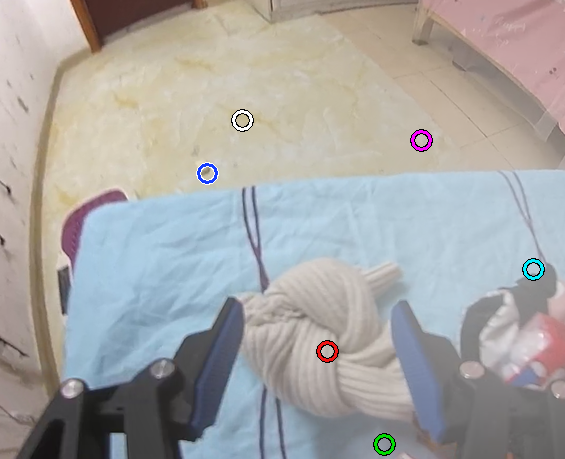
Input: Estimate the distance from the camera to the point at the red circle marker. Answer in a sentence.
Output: The point at the red circle marker lies at roughly 13.3 centimetres from the camera.
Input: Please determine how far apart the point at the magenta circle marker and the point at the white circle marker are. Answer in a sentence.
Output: A string stretched from the point at the magenta circle marker to the point at the white circle marker would measure 74.7 centimetres.
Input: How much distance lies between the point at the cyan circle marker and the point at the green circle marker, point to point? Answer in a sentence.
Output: The vector from the point at the cyan circle marker to the point at the green circle marker has a length of 15.8 centimetres.
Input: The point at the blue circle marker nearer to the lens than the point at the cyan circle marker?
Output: No.
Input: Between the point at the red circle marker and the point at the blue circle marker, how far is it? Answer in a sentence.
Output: From the point at the blue circle marker to the point at the red circle marker it is 113.2 centimetres.
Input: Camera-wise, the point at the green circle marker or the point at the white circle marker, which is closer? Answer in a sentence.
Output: For the point at the green circle marker versus the point at the white circle marker, closer to the camera is the point at the green circle marker.
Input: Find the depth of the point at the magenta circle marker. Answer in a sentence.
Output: Along the camera's viewing axis, the point at the magenta circle marker is 119.3 centimetres out.
